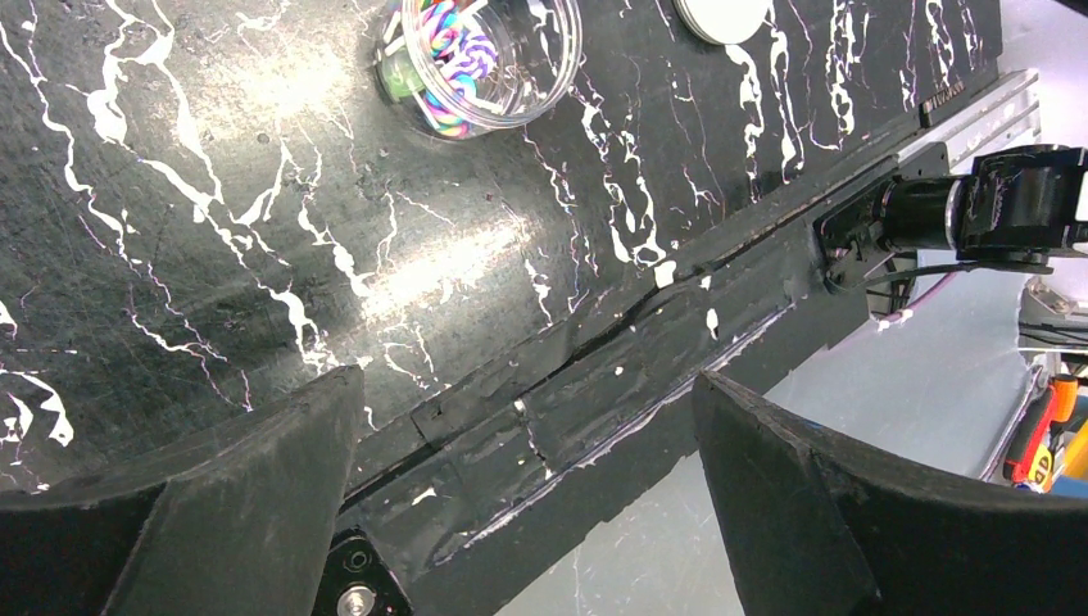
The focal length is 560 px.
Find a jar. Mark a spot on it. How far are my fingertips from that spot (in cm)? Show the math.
Where the fingertips would meet: at (525, 379), depth ≈ 14.9 cm
Jar: at (477, 58), depth ≈ 29.1 cm
Forward = object depth − fingertip depth = 29.1 − 14.9 = 14.2 cm
Right of the fingertips ≈ -2.7 cm
Down from the fingertips ≈ -15.2 cm
Total distance = √(forward² + right² + down²) = √(14.2² + (-2.7)² + (-15.2)²) = 21.0 cm
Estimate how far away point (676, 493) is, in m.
0.42
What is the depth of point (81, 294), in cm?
23.1
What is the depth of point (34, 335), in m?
0.23
